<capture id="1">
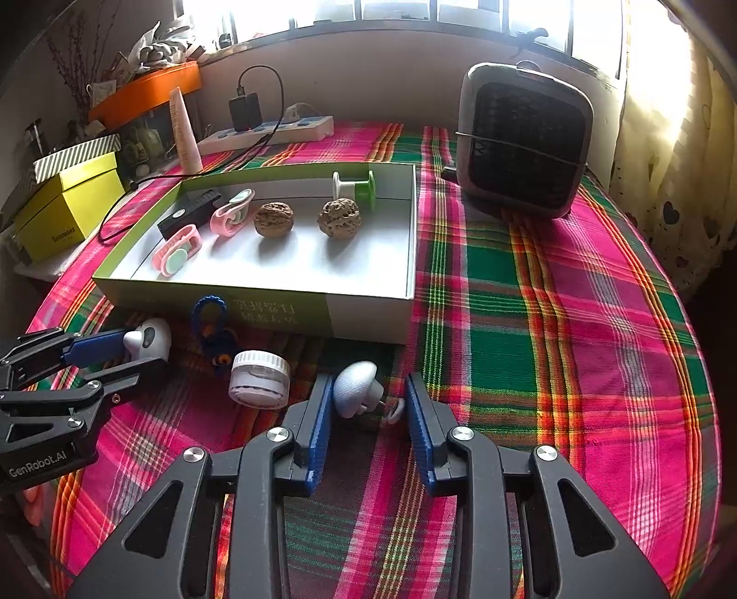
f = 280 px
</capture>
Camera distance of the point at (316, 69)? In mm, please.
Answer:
The point at (316, 69) is at a depth of 400 millimeters.
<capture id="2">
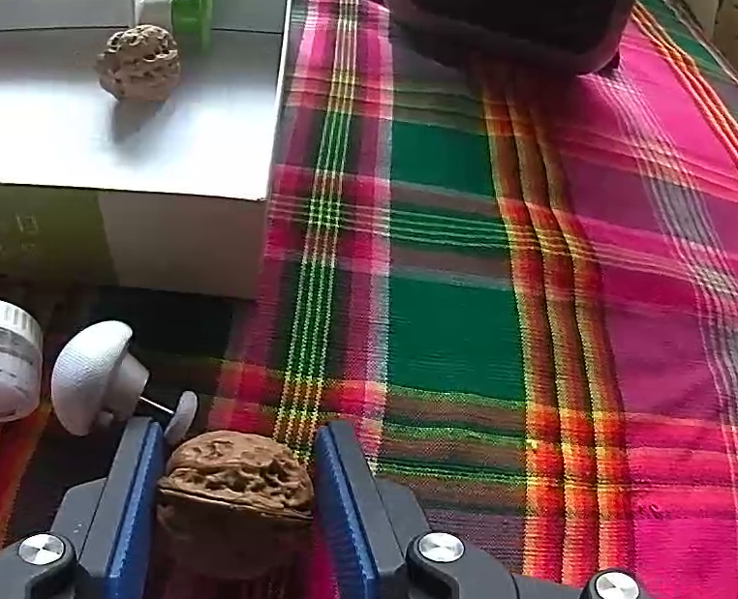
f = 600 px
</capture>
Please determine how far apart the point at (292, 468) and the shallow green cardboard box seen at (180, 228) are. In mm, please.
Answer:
From the point at (292, 468) to the shallow green cardboard box seen at (180, 228) it is 59 millimeters.
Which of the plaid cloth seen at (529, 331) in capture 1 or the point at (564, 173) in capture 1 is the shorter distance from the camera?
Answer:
Looking at the plaid cloth seen at (529, 331) in capture 1 and the point at (564, 173) in capture 1, what sits nearer the lens is the plaid cloth seen at (529, 331) in capture 1.
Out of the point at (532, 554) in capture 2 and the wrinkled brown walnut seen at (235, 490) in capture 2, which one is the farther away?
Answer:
Out of the point at (532, 554) in capture 2 and the wrinkled brown walnut seen at (235, 490) in capture 2, the one further from the camera is the point at (532, 554) in capture 2.
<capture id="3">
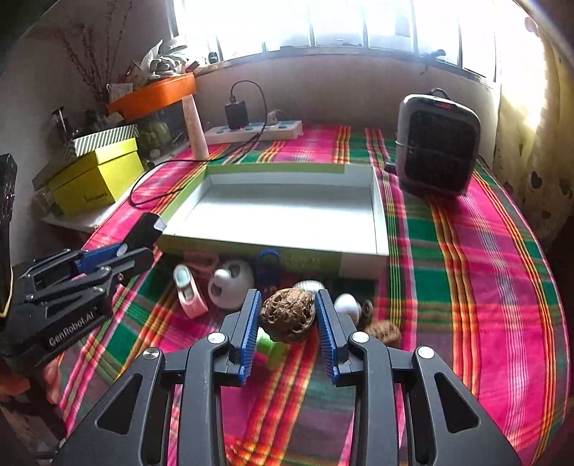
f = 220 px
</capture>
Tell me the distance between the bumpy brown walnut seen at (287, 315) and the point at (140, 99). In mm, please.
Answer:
A straight line from the bumpy brown walnut seen at (287, 315) to the point at (140, 99) would be 628 millimeters long.
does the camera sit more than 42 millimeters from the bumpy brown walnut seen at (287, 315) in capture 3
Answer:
Yes
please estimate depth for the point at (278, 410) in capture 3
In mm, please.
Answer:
The point at (278, 410) in capture 3 appears at a camera distance of 116 millimeters.
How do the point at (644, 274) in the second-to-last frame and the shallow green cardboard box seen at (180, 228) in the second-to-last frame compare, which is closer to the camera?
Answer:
Comparing the point at (644, 274) in the second-to-last frame and the shallow green cardboard box seen at (180, 228) in the second-to-last frame, the smaller distance from the camera belongs to the shallow green cardboard box seen at (180, 228) in the second-to-last frame.
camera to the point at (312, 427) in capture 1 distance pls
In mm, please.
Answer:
The point at (312, 427) in capture 1 sits 82 millimeters from the camera.
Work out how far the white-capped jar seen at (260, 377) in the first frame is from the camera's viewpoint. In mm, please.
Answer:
The white-capped jar seen at (260, 377) in the first frame sits 107 millimeters from the camera.
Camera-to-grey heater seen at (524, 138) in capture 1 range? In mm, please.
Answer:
From where the picture was taken, the grey heater seen at (524, 138) in capture 1 is about 168 millimeters away.
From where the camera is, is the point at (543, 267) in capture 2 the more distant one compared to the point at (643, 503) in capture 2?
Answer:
Yes
